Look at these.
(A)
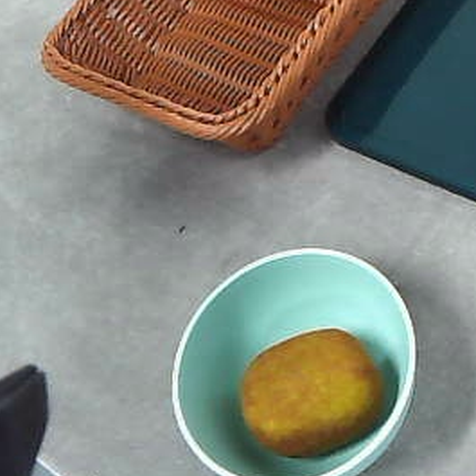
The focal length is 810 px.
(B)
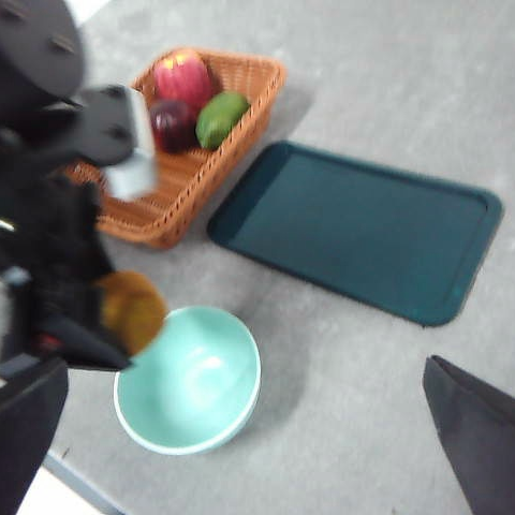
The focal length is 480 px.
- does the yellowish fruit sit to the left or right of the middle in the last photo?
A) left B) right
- A)
